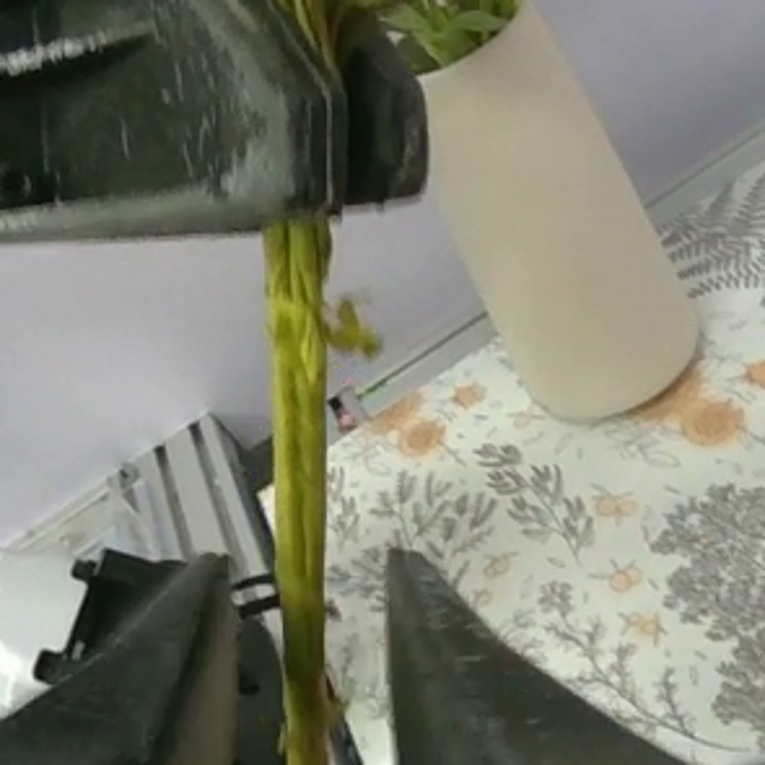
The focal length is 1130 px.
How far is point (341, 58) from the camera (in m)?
0.124
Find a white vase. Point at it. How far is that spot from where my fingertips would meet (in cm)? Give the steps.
Where the fingertips would meet: at (307, 576), depth ≈ 14.9 cm
White vase: at (574, 276), depth ≈ 54.1 cm
Ahead = object depth - fingertip depth = 54.1 - 14.9 = 39.2 cm
Right of the fingertips ≈ 12.6 cm
Down from the fingertips ≈ -9.6 cm
Total distance = √(ahead² + right² + down²) = √(39.2² + 12.6² + (-9.6)²) = 42.3 cm
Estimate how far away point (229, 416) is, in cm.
80.6
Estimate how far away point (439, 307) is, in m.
0.782
